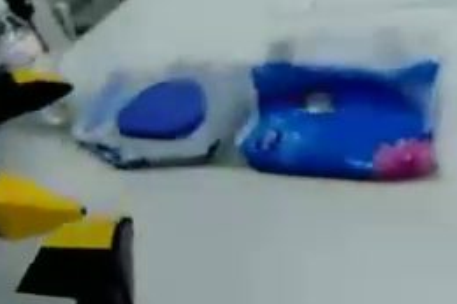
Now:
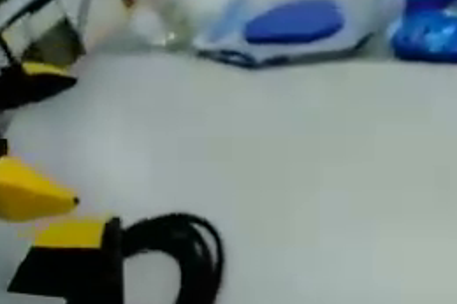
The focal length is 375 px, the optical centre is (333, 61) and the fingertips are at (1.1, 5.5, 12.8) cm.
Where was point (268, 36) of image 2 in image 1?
[133, 130]
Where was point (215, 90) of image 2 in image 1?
[92, 189]
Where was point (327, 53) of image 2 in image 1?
[181, 158]
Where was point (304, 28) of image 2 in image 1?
[166, 124]
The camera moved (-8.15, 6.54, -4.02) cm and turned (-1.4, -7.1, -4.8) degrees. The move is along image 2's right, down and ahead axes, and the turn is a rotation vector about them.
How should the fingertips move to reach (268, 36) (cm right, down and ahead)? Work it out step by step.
Same point in image 1: (133, 130)
Lens distortion: too large to triangulate
Depth by eye ≈ 36.0 cm
Right of the camera ≈ -6.4 cm
Down from the camera ≈ -2.5 cm
From the fingertips = (right, down, depth) − fingertips = (-6.4, -2.5, 36.0) − (1.1, 5.5, 12.8) = (-7.5, -8.0, 23.2) cm
Between the fingers? no
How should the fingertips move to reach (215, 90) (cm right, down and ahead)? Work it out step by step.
Same point in image 1: (92, 189)
Lens distortion: too large to triangulate
Depth by eye ≈ 33.0 cm
Right of the camera ≈ -10.8 cm
Down from the camera ≈ 2.6 cm
From the fingertips = (right, down, depth) − fingertips = (-10.8, 2.6, 33.0) − (1.1, 5.5, 12.8) = (-11.9, -2.9, 20.2) cm
Between the fingers? no
